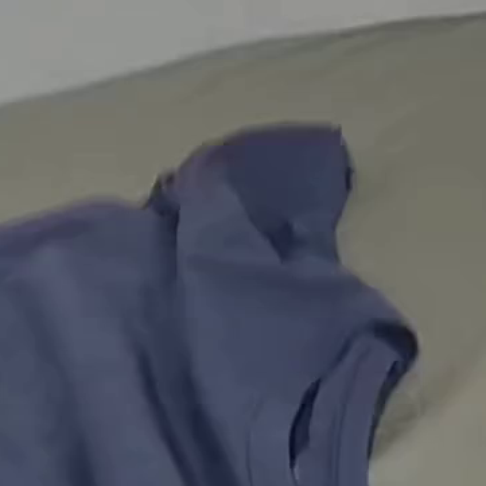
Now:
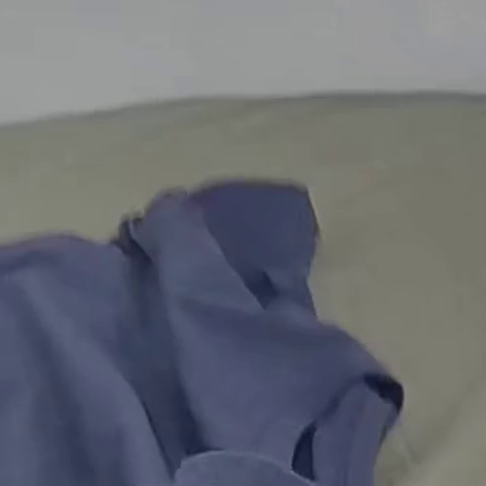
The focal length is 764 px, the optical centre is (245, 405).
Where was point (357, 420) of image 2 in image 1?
[360, 371]
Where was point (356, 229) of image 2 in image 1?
[398, 167]
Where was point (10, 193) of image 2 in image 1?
[65, 161]
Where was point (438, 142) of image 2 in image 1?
out of view
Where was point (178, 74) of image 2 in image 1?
[238, 20]
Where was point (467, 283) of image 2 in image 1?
out of view
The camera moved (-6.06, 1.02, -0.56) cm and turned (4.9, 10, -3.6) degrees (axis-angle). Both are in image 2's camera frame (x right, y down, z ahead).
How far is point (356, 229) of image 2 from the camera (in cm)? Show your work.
Same point in image 1: (398, 167)
Lens distortion: too large to triangulate
Depth ≈ 58.5 cm
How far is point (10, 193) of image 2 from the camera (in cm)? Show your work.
Same point in image 1: (65, 161)
Lens distortion: too large to triangulate
Depth ≈ 71.3 cm
